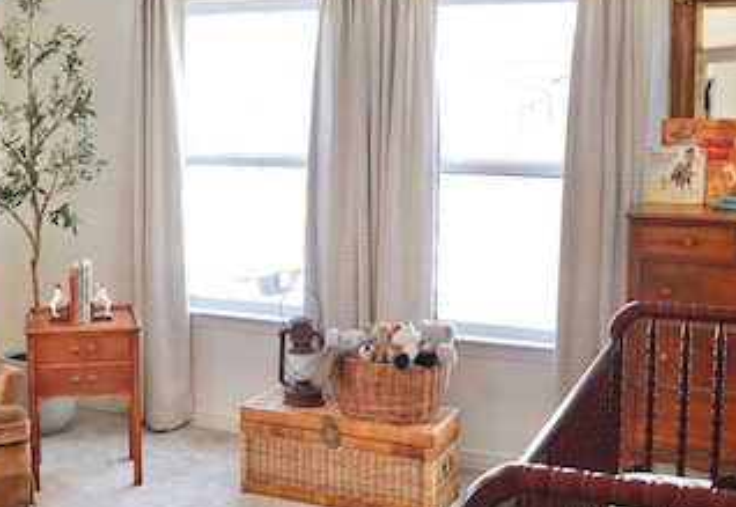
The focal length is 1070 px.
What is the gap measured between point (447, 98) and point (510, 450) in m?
1.46

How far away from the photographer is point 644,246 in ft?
11.6

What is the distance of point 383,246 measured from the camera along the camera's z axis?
4.35 meters

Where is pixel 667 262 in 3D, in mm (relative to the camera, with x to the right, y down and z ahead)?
(960, 28, 3502)

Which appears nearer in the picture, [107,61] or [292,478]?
[292,478]

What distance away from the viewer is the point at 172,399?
483 cm

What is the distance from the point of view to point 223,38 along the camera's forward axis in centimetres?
478

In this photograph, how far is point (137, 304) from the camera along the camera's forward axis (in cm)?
479

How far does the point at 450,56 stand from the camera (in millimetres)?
4372

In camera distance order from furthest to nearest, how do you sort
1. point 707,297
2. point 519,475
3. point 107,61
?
point 107,61
point 707,297
point 519,475

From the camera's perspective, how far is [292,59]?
466 cm

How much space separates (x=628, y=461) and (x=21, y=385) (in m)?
2.16

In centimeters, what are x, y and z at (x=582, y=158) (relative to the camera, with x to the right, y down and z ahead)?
(79, -35, 401)

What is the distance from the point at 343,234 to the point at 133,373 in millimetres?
1022

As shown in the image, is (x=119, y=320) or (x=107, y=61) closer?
(x=119, y=320)

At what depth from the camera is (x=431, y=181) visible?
4.29 meters

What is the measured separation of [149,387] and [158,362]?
0.44ft

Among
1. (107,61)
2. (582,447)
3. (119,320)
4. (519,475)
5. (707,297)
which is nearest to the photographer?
(519,475)

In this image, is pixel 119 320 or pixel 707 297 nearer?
pixel 707 297

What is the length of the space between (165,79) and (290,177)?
702 mm

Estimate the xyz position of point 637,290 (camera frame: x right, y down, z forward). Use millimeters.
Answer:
(874, 119, 3541)

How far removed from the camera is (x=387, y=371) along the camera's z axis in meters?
3.82

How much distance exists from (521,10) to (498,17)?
0.31ft
